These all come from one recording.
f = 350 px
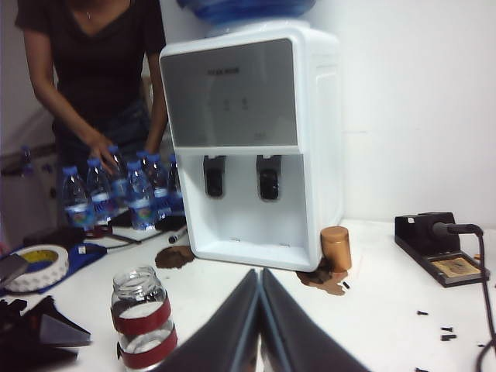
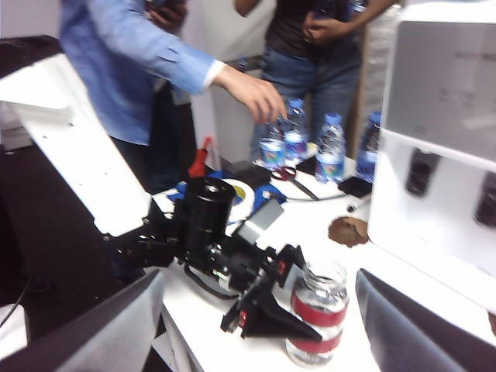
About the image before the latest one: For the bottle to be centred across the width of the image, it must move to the right.
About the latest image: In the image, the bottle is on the right.
